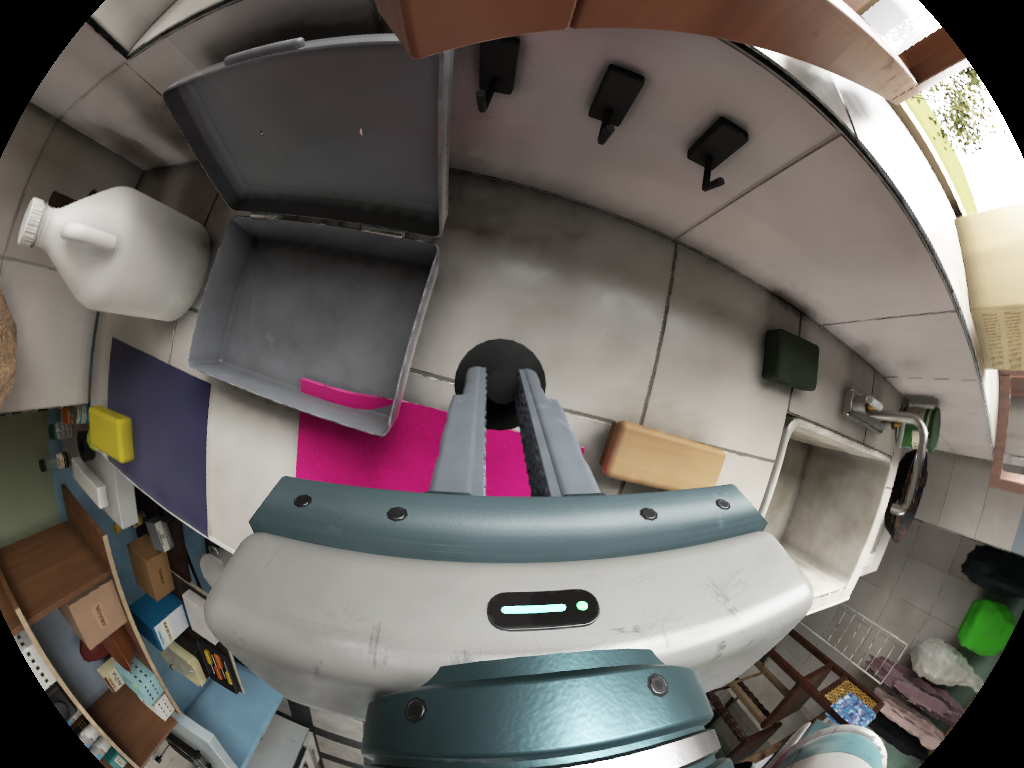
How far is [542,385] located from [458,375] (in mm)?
55

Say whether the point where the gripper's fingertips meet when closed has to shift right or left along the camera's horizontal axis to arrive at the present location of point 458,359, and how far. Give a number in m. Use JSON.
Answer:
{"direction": "left", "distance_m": 0.045}

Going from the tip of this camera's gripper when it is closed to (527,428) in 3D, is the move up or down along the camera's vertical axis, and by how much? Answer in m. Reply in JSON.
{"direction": "down", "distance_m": 0.018}

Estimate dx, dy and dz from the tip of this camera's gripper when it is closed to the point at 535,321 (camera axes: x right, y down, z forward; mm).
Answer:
(30, -62, 117)

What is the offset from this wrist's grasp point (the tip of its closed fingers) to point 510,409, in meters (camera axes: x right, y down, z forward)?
(0.006, 0.015, 0.010)

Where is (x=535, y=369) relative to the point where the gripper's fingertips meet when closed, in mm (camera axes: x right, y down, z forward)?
(22, -11, 11)

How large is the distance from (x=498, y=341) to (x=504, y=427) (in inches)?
2.21

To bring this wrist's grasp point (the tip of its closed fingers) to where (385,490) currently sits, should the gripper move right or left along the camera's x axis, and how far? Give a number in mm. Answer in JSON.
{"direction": "left", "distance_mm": 24}

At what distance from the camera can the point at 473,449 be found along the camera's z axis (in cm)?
11.5

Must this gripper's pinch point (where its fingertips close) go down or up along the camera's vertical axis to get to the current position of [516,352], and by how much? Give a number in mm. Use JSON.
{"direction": "up", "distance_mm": 22}

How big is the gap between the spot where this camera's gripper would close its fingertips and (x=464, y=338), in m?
0.13

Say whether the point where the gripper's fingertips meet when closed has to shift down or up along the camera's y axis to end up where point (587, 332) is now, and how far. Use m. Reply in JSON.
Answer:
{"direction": "up", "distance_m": 0.053}

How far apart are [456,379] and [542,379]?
0.184 ft

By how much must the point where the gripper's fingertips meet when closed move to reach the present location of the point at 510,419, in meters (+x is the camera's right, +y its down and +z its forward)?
(0.006, 0.022, 0.011)

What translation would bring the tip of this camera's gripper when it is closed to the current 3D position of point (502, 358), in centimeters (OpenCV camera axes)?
(0.1, -1.8, 0.8)

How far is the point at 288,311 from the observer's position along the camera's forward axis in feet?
0.97

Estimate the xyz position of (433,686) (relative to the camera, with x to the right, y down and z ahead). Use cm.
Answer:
(-1.1, 4.1, 3.2)

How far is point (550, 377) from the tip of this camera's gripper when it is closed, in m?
0.13

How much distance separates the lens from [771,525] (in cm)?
67.4

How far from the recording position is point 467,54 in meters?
0.15
